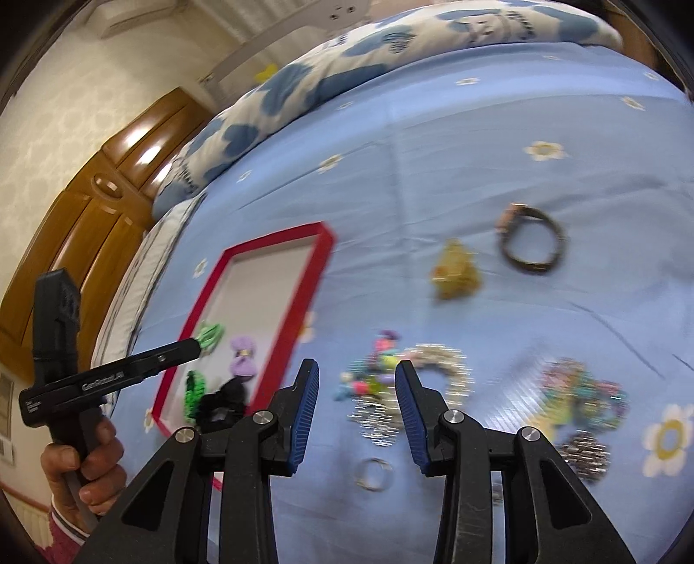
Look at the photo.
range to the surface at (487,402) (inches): 5.5
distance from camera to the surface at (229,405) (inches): 9.2
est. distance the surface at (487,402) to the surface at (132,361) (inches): 9.2
